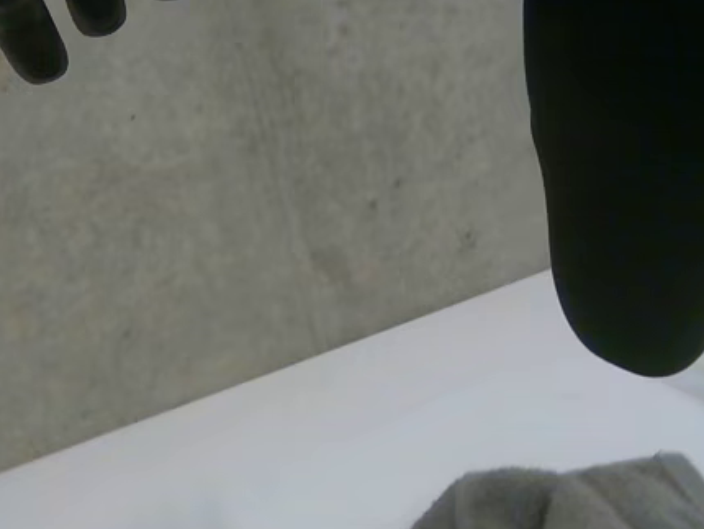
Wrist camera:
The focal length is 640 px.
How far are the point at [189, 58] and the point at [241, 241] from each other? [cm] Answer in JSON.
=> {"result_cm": 20.3}
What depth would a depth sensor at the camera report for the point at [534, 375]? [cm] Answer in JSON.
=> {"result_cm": 62.6}
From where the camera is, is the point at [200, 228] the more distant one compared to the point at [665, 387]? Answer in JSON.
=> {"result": true}
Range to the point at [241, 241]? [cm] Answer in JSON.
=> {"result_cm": 70.3}
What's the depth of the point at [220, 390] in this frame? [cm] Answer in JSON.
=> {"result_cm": 72.6}
